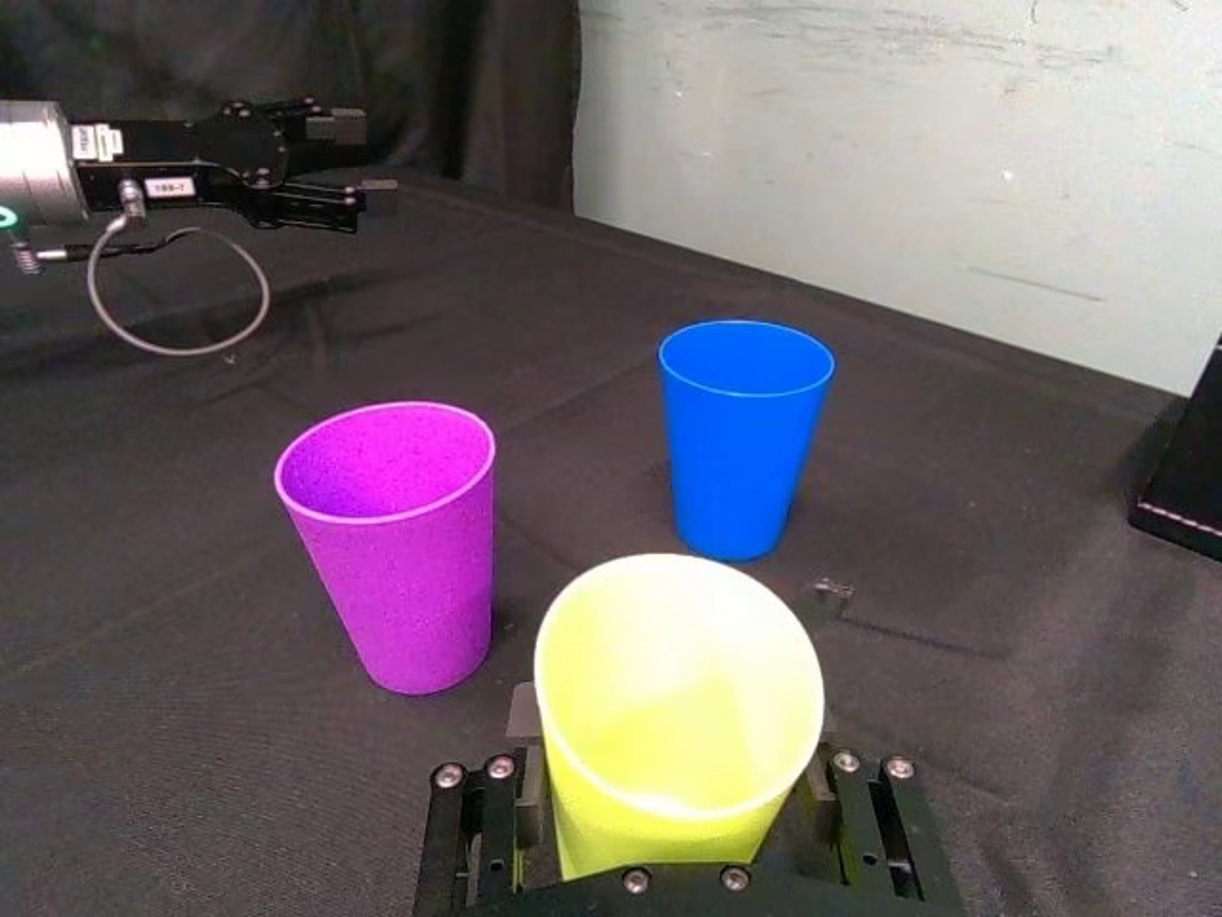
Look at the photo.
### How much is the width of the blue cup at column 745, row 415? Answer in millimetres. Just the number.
52

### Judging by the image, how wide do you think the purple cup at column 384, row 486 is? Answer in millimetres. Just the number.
53

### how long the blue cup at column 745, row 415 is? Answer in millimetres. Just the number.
96

